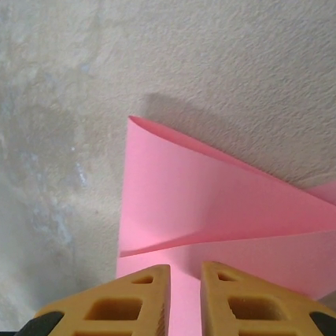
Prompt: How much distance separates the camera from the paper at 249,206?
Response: 0.081 metres

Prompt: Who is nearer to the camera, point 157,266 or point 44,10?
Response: Point 157,266

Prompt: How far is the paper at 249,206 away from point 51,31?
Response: 0.103 metres

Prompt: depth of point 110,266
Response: 0.148 metres

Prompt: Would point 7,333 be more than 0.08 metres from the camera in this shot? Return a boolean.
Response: True

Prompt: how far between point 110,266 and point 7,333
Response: 0.069 metres

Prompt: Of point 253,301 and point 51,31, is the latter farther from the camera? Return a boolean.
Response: True

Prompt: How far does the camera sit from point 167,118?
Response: 0.100 metres

